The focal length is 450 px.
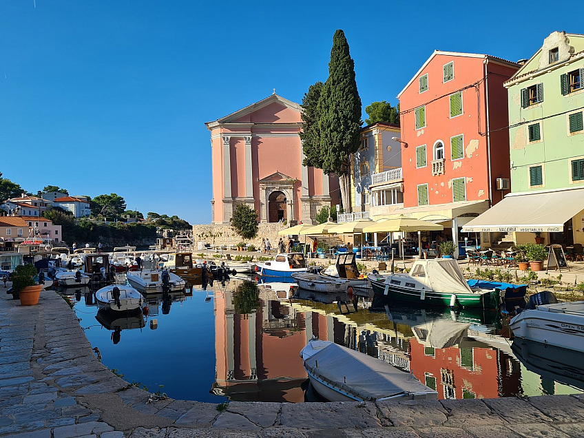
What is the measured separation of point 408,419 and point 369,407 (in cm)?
56

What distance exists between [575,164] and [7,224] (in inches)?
2993

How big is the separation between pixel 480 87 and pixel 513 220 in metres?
9.58

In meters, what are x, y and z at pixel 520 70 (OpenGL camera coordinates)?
(12.12, 7.85, -23.73)

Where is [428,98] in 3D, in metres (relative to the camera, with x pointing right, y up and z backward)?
(9.08, 8.07, -29.94)

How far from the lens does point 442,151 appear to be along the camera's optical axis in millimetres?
29031

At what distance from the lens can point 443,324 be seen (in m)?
15.2

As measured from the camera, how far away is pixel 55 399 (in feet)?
20.1

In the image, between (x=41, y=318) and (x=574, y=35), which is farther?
(x=574, y=35)

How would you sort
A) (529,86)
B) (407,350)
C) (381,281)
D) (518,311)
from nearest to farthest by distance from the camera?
(407,350)
(518,311)
(381,281)
(529,86)

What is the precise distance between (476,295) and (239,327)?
8.65 metres

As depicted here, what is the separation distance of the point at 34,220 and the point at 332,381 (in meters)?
82.4

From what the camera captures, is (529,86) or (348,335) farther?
(529,86)

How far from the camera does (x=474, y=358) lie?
1107 cm

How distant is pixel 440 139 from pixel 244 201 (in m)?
25.9

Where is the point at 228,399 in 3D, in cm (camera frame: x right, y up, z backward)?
(-125, -360, -892)

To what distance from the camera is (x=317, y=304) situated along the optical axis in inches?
810

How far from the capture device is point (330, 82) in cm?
3834

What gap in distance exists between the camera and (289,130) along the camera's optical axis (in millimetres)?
52312

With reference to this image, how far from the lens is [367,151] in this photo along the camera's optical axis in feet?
134

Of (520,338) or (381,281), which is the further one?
(381,281)

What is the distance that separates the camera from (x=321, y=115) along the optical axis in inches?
1539

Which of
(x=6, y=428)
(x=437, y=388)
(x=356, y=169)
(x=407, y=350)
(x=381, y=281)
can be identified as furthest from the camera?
(x=356, y=169)
